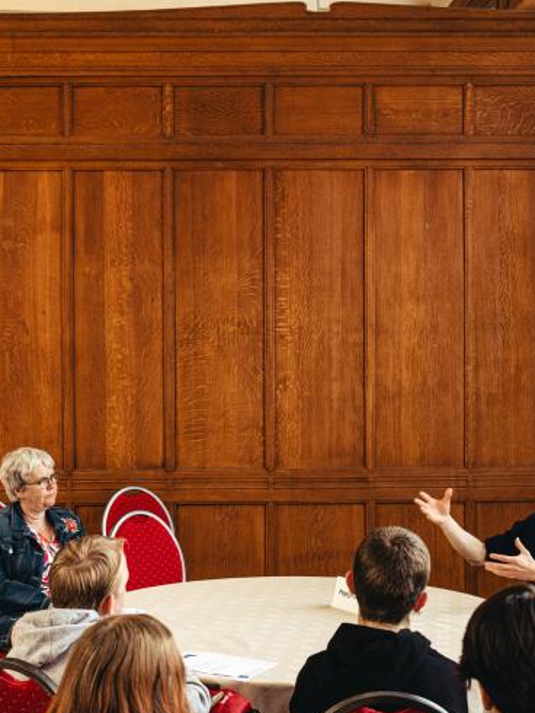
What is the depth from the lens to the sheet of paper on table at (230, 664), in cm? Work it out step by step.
Opposite edges: (183, 660), (274, 666)
Real size parallel to the image plane ≈ 25.6 cm
Size in pixels = √((274 − 183)² + (666 − 660)²) = 91 px
Focal length ≈ 1070 px
Depth = focal length × real size / size in pixels = 1070 × 25.6 / 91 = 301.0 cm
